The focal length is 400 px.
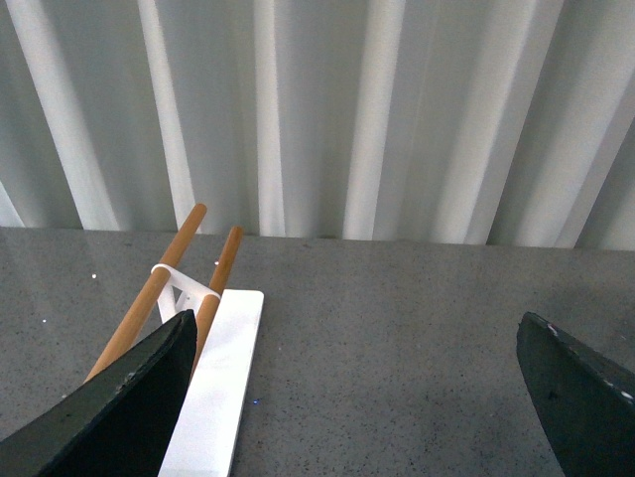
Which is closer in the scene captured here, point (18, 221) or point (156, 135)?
point (156, 135)

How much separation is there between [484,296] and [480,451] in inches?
9.67

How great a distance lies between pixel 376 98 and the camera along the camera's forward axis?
0.546 m

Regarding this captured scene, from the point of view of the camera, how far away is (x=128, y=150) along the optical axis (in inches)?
24.42

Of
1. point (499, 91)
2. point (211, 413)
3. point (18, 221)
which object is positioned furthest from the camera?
point (18, 221)

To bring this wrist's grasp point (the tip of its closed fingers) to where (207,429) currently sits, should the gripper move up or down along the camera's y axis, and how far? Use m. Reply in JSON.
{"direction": "down", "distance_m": 0.148}

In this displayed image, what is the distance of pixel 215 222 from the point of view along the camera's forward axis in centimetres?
66.9

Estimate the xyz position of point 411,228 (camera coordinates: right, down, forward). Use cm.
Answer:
(16.6, -3.0, 70.1)

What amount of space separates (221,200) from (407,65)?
0.349 meters

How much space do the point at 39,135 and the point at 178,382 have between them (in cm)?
68.2

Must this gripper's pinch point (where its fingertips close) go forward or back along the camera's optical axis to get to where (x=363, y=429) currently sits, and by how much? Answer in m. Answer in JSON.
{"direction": "forward", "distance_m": 0.274}

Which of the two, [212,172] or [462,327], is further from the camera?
[212,172]

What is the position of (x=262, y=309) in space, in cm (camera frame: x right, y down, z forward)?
(-7.1, 8.3, 51.5)

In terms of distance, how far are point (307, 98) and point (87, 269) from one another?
0.401m

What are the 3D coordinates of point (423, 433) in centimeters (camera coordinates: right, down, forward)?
(10.1, 17.9, 37.5)

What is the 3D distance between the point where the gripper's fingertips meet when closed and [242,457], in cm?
30.6

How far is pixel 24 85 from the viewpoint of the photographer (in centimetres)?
56.3

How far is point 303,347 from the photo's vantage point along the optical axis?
18.12 inches

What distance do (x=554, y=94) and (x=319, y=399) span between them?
0.536 m

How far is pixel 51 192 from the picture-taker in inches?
26.13

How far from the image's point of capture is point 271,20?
0.478 meters

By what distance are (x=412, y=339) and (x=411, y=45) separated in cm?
37.6

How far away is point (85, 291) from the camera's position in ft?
1.741

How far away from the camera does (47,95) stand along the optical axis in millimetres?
532

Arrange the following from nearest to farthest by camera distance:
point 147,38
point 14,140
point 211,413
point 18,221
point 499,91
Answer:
1. point 211,413
2. point 147,38
3. point 499,91
4. point 14,140
5. point 18,221

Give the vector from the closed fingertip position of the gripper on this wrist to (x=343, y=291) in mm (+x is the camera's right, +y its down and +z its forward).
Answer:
(28, 43, 453)
